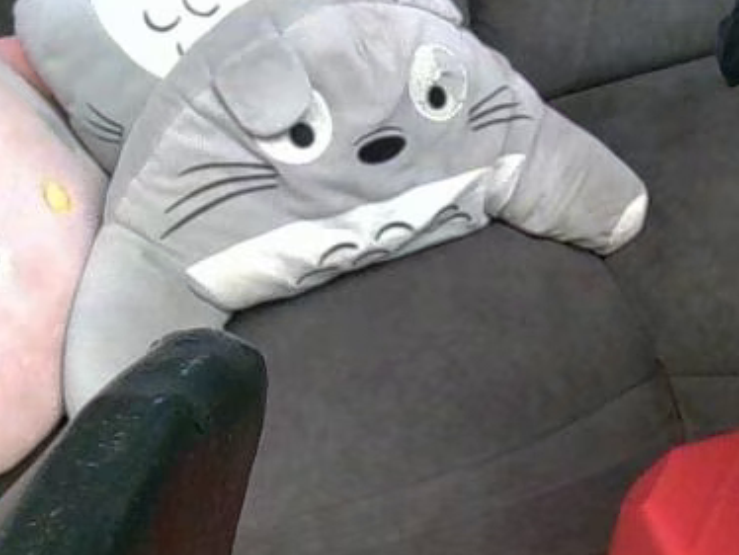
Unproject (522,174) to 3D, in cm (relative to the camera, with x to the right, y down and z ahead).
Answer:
(12.9, -8.6, 67.9)

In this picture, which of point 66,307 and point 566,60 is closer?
point 66,307

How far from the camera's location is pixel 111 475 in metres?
0.067

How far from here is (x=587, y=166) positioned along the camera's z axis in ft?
2.227

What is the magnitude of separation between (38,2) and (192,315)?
0.970 feet

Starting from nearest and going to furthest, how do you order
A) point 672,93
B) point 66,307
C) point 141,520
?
point 141,520 → point 66,307 → point 672,93

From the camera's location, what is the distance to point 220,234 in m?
0.589

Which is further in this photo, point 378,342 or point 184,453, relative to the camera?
point 378,342

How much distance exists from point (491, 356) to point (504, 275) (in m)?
0.079

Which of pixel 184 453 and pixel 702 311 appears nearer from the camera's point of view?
pixel 184 453

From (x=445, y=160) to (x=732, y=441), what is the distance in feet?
0.973

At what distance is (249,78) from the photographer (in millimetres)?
578

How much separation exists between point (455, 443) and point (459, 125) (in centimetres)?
24.4

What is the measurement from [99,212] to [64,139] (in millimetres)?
80

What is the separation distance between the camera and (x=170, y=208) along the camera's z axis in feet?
1.915

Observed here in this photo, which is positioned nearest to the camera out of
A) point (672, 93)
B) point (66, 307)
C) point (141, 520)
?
point (141, 520)

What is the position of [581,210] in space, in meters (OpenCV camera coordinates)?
(0.179, -0.057, 0.673)

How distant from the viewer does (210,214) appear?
1.920ft

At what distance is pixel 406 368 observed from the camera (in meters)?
0.601

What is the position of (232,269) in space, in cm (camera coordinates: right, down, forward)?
(-9.6, -0.5, 59.7)

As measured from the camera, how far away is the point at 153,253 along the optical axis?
584 mm

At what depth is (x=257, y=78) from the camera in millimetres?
578

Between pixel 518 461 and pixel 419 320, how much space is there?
130mm
